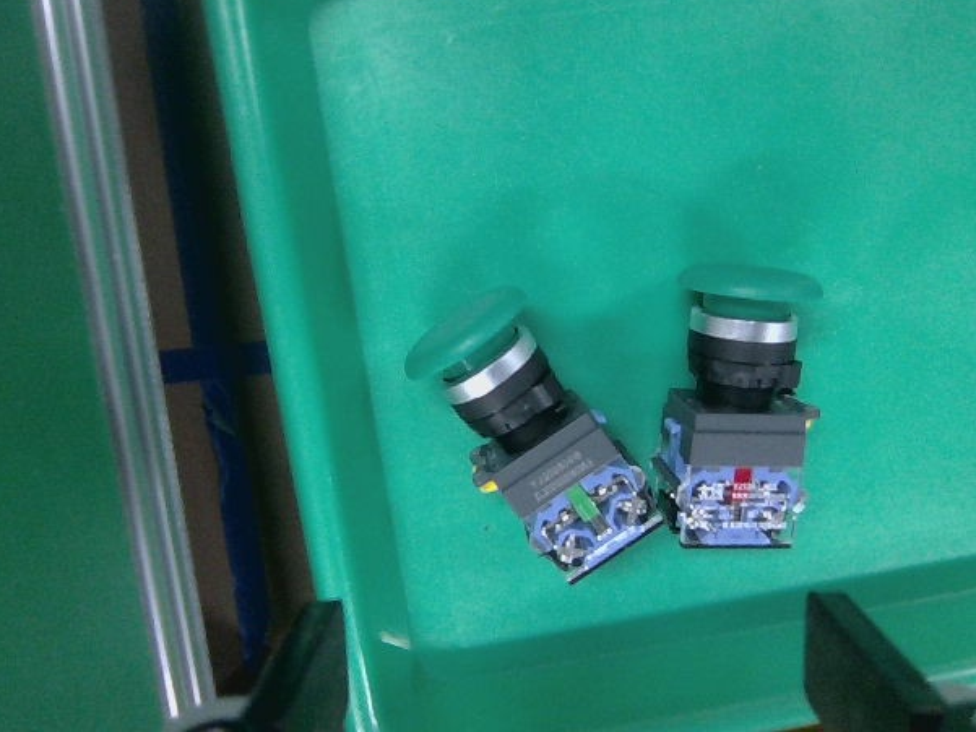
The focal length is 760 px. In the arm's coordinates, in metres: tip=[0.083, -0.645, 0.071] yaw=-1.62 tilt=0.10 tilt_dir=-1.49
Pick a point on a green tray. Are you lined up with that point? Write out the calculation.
Green tray: at (567, 127)
Going straight down, the gripper lands at: (541, 535)
Offset right in the picture ≈ 0.013 m
Offset up in the picture ≈ 0.114 m
Picture right, in the arm's axes = (cos(yaw), sin(yaw)) = (cos(-1.62), sin(-1.62)) = (-0.049, -0.999)
Picture up, in the arm's axes = (-sin(yaw), cos(yaw)) = (0.999, -0.049)
Move = offset right × picture right + offset up × picture up = 0.013 × (-0.049, -0.999) + 0.114 × (0.999, -0.049) = (0.113, -0.019) m
New position = tip + move = (0.083, -0.645) + (0.113, -0.019) = (0.196, -0.664) m
Length of the move = √(0.113² + (-0.019)²) = 0.115 m
Lined up (within 0.02 m)? 0.115 ≥ 0.02, so no
